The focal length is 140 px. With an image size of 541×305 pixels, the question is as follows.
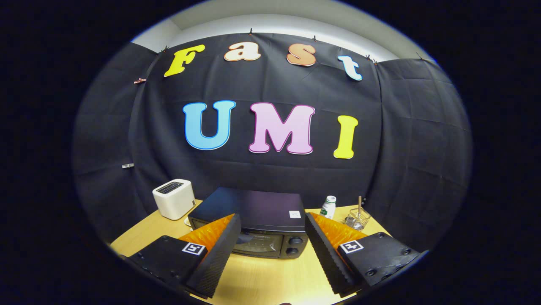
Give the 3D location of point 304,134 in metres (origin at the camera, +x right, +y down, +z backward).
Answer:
(0.180, -0.159, -0.790)

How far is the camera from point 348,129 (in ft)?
2.618

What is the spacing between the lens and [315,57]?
0.680 m

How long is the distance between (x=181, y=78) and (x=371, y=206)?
182.6 cm

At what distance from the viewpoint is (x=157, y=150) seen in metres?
0.675

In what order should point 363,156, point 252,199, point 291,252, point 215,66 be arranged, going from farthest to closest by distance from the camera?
point 363,156, point 215,66, point 252,199, point 291,252

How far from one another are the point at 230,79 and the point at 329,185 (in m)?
1.019

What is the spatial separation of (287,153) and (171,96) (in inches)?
36.83

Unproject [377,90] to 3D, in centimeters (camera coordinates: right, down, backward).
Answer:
(82.6, -61.2, -73.5)

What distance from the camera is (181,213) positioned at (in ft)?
1.586

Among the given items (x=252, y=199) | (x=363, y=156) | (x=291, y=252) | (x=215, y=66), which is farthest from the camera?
(x=363, y=156)

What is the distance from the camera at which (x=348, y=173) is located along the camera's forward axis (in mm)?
852

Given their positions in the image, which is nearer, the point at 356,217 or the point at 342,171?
the point at 356,217

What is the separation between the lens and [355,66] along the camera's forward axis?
68.5 centimetres

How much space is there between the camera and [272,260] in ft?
1.075

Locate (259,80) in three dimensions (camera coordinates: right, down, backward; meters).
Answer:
(-0.089, -0.540, -0.719)

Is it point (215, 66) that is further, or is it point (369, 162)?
point (369, 162)

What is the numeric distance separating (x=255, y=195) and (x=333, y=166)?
0.584 m

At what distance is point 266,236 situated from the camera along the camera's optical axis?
0.298 m

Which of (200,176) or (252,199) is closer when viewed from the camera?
(252,199)

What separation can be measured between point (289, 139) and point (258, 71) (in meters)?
0.539

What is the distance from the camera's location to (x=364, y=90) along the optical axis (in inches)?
29.02

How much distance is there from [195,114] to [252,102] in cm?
36.6
